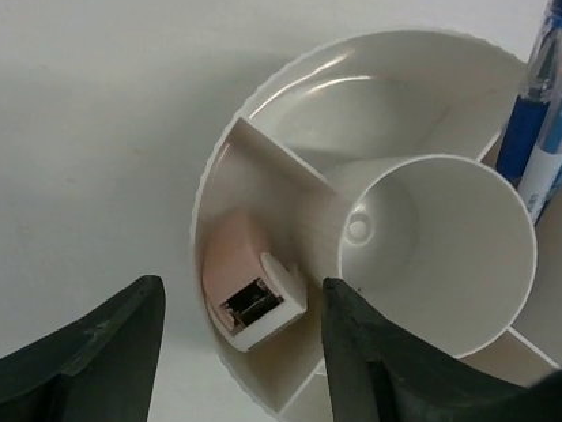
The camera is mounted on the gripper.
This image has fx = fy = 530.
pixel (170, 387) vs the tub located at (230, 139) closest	the tub located at (230, 139)
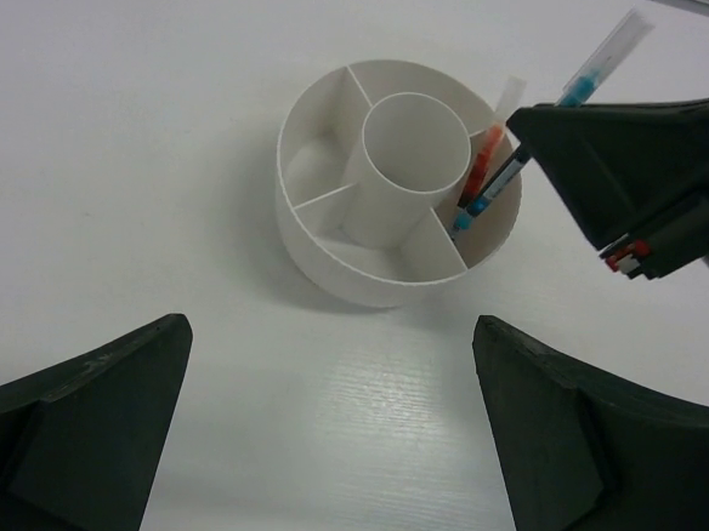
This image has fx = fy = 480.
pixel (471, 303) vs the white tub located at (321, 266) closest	the white tub located at (321, 266)
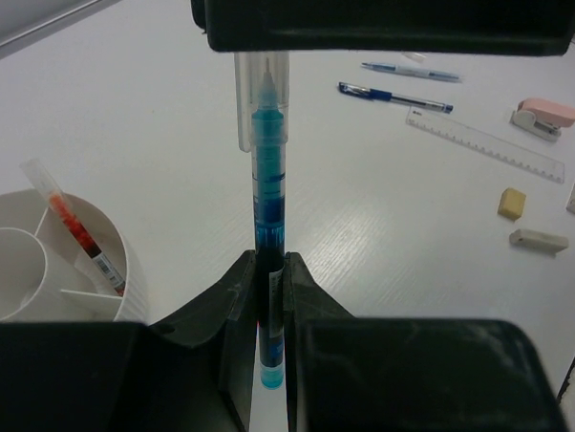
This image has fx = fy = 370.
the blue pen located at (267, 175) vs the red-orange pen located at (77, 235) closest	the blue pen
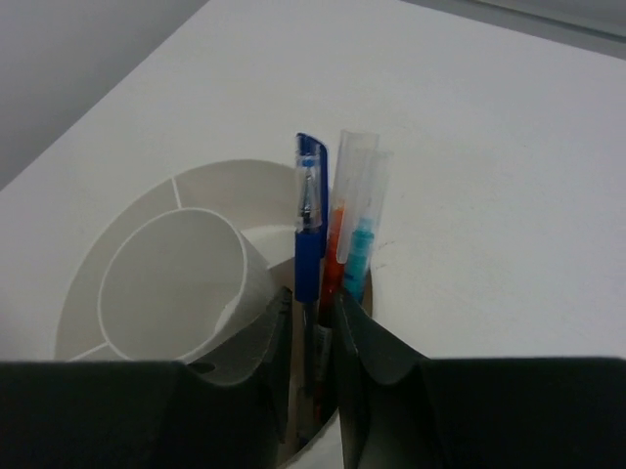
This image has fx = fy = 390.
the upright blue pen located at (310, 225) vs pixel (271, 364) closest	pixel (271, 364)
